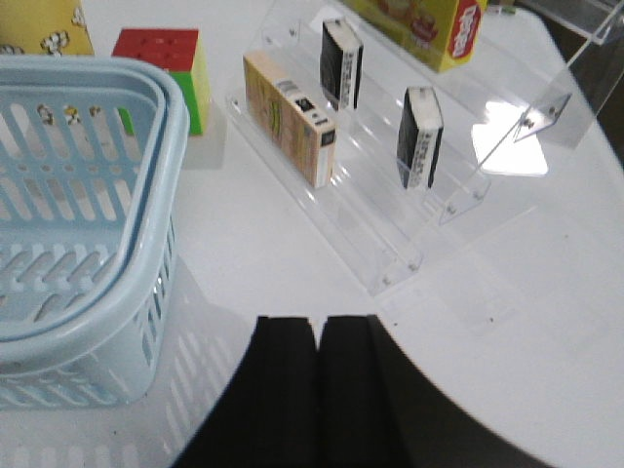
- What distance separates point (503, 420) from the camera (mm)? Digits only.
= 381
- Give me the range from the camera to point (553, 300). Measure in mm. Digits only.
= 452
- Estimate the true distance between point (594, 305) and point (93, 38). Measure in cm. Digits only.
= 71.3
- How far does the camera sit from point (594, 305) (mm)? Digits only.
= 451
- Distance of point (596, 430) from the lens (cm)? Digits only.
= 37.9
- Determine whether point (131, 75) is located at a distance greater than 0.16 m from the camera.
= Yes.
